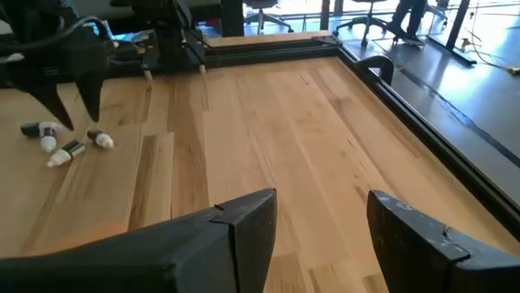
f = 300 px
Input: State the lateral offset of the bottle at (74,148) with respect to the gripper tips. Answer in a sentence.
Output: Measured left/right from the fingertips, the bottle at (74,148) sits 32.0 cm left.
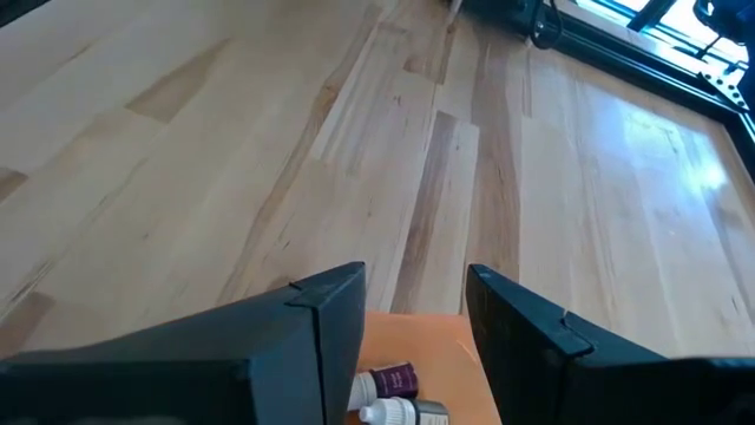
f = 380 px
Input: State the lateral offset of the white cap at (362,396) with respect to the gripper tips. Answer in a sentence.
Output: Measured left/right from the fingertips, the white cap at (362,396) sits 2.1 cm left.
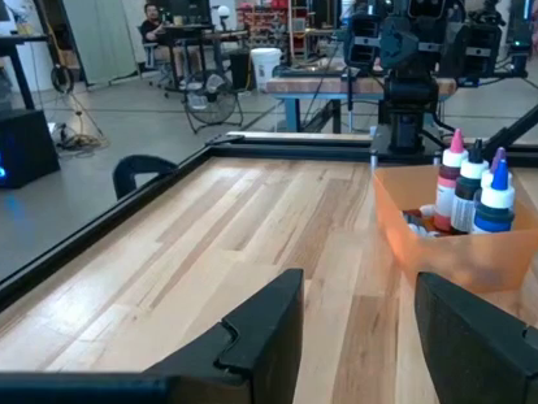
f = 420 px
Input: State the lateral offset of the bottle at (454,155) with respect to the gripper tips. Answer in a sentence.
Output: Measured left/right from the fingertips, the bottle at (454,155) sits 13.1 cm right.
